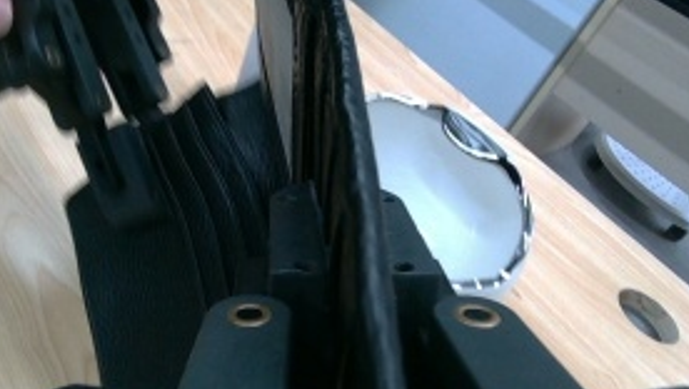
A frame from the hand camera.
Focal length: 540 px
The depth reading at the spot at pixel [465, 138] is 28.7 centimeters.
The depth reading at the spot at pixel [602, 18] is 135.0 centimeters.
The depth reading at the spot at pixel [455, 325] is 7.0 centimeters.
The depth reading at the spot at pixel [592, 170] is 193.7 centimeters.
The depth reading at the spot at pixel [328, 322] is 7.9 centimeters.
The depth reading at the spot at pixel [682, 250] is 175.3 centimeters.
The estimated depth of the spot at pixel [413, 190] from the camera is 28.1 centimeters.
